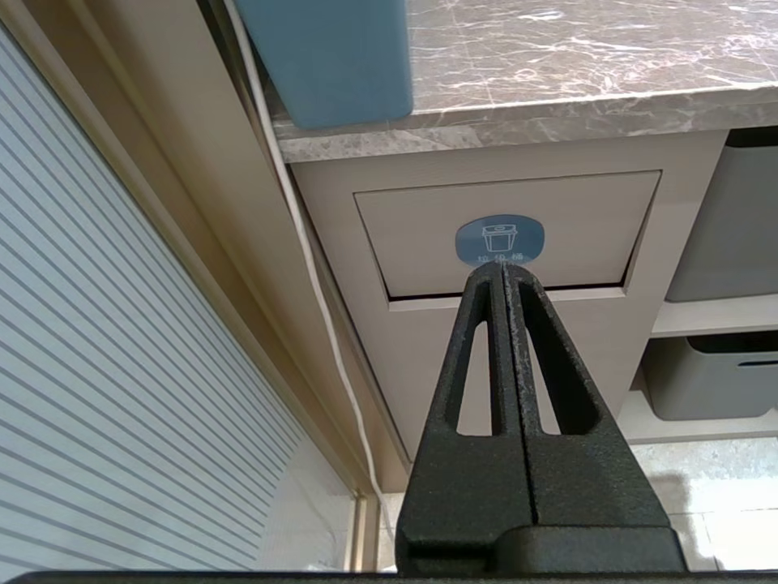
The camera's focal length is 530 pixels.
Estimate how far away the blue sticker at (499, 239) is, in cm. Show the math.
True size ≈ 10.0 cm
Edges: (455, 243), (544, 236)
Apparent size = √((544 - 455)² + (243 - 236)²) = 89 px
Depth = focal length × true size / apparent size = 530 × 10.0 / 89 = 59.6 cm
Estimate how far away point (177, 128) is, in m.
0.388
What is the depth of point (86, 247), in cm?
34.4
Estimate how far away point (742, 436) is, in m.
1.117
